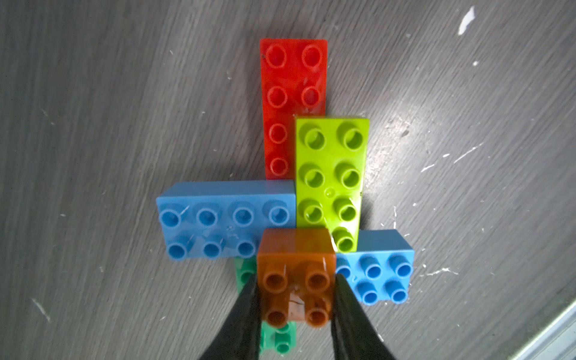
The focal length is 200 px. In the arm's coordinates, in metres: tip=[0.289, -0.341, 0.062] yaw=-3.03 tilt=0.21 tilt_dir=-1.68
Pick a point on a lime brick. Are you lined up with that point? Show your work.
Lime brick: pixel (331, 140)
Where the gripper would land: (293, 287)
Offset right in the picture ≈ 0.016 m
Offset up in the picture ≈ 0.065 m
Picture right, in the arm's axes = (cos(yaw), sin(yaw)) = (cos(-3.03), sin(-3.03)) = (-0.994, -0.111)
Picture up, in the arm's axes = (-sin(yaw), cos(yaw)) = (0.111, -0.994)
Move = offset right · picture right + offset up · picture up = 0.016 · (-0.994, -0.111) + 0.065 · (0.111, -0.994) = (-0.009, -0.066) m
New position = tip + move = (0.289, -0.341) + (-0.009, -0.066) = (0.280, -0.407) m
Length of the move = √((-0.009)² + (-0.066)²) = 0.067 m
Lined up (within 0.02 m)? 0.067 ≥ 0.02, so no
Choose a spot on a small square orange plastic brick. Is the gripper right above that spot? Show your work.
Small square orange plastic brick: pixel (297, 253)
Where the gripper would land: (293, 287)
Offset right in the picture ≈ 0.001 m
Offset up in the picture ≈ 0.027 m
Picture right, in the arm's axes = (cos(yaw), sin(yaw)) = (cos(-3.03), sin(-3.03)) = (-0.994, -0.111)
Picture up, in the arm's axes = (-sin(yaw), cos(yaw)) = (0.111, -0.994)
Move = offset right · picture right + offset up · picture up = 0.001 · (-0.994, -0.111) + 0.027 · (0.111, -0.994) = (0.002, -0.027) m
New position = tip + move = (0.289, -0.341) + (0.002, -0.027) = (0.291, -0.368) m
Length of the move = √(0.002² + (-0.027)²) = 0.027 m
Lined up (within 0.02 m)? 0.027 ≥ 0.02, so no
